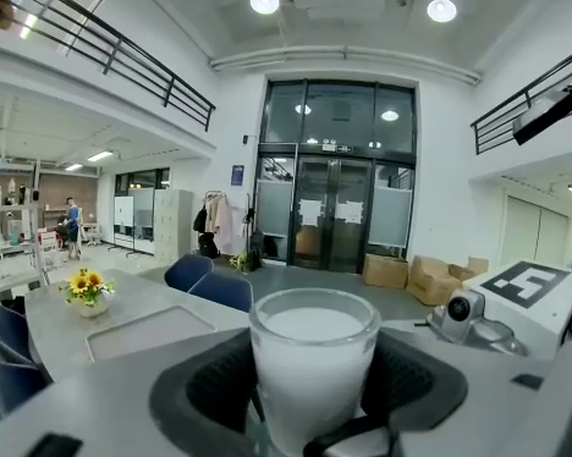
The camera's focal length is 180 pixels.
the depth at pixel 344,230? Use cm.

383.7 cm

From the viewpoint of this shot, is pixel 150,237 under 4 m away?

no

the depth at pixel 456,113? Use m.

2.722 m

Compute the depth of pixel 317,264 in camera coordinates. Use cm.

402.1 cm

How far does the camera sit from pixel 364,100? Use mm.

3619 mm

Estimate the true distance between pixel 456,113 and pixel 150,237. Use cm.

865.7 cm

